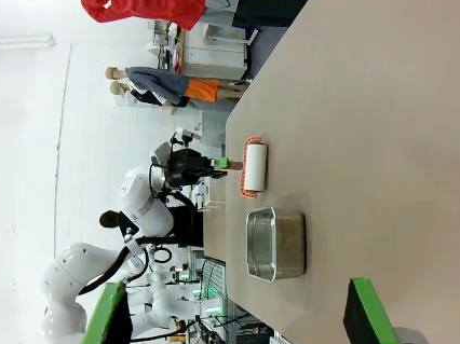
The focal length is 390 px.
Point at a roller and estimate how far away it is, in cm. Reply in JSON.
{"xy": [256, 167], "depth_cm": 83.8}
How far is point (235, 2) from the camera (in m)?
2.213
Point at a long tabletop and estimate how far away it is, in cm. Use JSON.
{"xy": [438, 94], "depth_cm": 32.1}
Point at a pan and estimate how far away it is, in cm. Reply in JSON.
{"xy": [275, 243], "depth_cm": 59.4}
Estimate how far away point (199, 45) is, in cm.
436.9
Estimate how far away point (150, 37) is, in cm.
524.3
